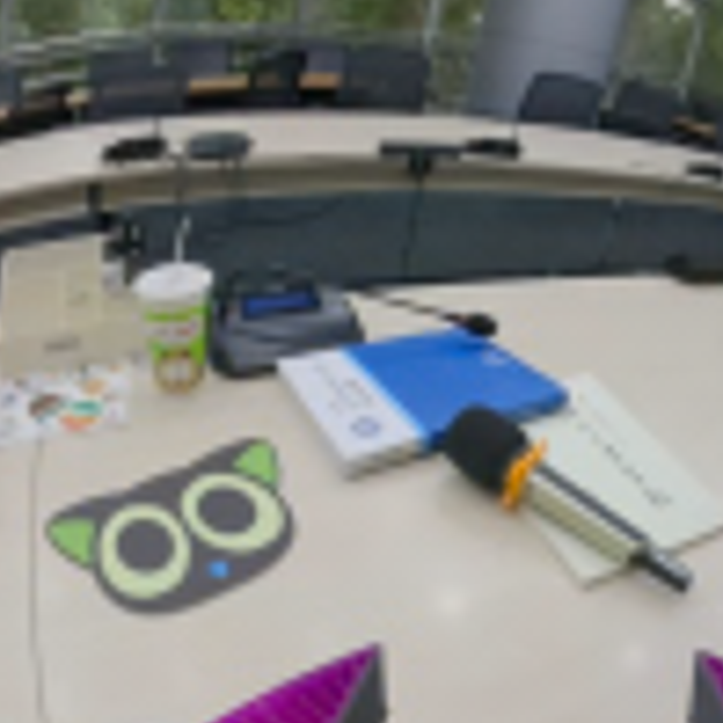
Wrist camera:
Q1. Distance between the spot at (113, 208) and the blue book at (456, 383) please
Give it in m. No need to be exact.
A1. 1.4 metres

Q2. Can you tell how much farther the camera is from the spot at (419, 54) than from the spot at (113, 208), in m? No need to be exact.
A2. 1.5 metres

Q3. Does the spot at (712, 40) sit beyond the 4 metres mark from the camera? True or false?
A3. true

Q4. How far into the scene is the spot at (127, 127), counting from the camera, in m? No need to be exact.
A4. 2.2 metres

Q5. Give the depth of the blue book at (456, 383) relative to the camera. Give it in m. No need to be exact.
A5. 0.7 metres

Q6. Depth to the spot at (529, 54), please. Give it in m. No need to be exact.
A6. 3.8 metres

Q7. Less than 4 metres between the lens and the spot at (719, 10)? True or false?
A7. false

